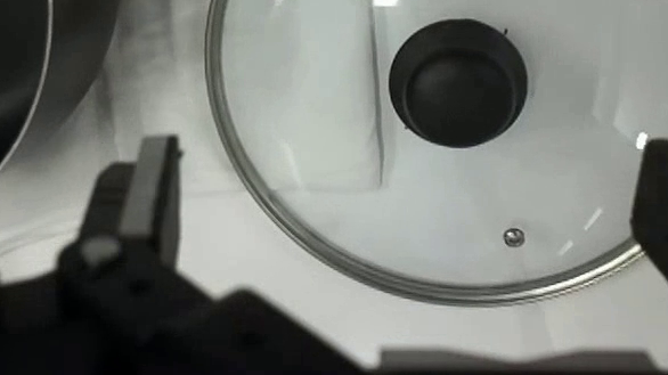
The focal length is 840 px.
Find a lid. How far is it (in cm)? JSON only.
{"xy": [481, 22], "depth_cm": 37.9}
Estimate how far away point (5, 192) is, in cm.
48.0
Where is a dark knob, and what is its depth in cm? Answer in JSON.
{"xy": [456, 76], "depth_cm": 35.6}
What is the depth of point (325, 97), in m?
0.426
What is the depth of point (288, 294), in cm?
46.0
